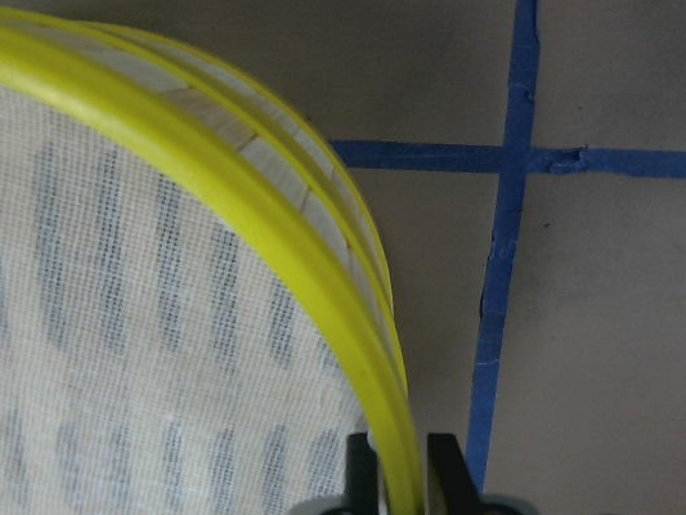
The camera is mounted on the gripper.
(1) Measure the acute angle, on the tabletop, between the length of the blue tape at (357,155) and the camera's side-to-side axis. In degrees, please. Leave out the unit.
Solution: 2
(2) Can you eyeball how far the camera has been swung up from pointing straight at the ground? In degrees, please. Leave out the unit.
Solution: 19
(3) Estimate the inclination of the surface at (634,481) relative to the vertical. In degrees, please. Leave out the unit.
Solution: 90
